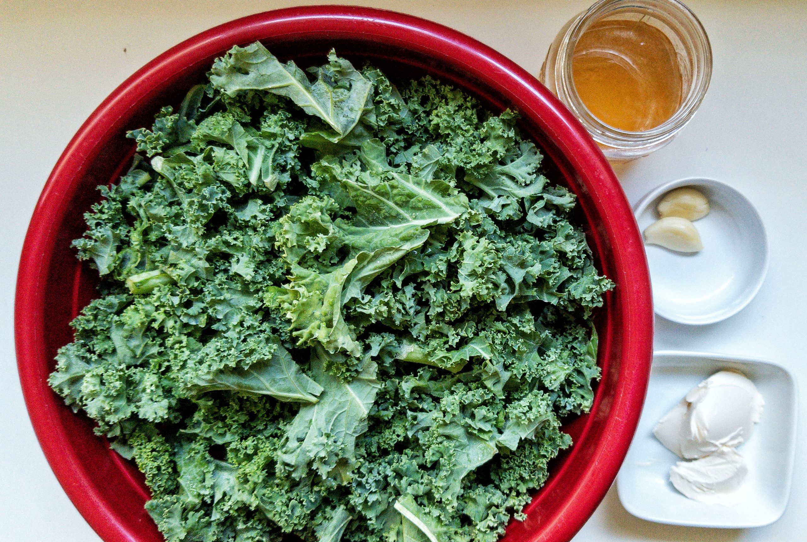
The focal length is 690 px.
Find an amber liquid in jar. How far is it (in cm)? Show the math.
Location: (627, 74)
Edges: (587, 29), (666, 119)
Span in pixels = sqrt((666 - 587)^2 + (119 - 29)^2) = 120 px
Physical span: about 6.1 cm
Depth = focal length * physical span / span in pixels = 690 * 6.1 / 120 = 35.1 cm
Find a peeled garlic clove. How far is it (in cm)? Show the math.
Location: (674, 235)
Edges: (646, 229), (699, 240)
Span in pixels = sqrt((699 - 646)^2 + (240 - 229)^2) = 54 px
Physical span: about 2.9 cm
Depth = focal length * physical span / span in pixels = 690 * 2.9 / 54 = 37.1 cm
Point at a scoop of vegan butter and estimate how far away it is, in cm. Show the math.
Location: (712, 416)
Edges: (664, 444), (756, 389)
Span in pixels = sqrt((756 - 664)^2 + (444 - 389)^2) = 107 px
Physical span: about 5.6 cm
Depth = focal length * physical span / span in pixels = 690 * 5.6 / 107 = 36.1 cm
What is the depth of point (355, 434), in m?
0.295
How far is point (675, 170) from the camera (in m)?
0.371
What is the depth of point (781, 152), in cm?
37.8
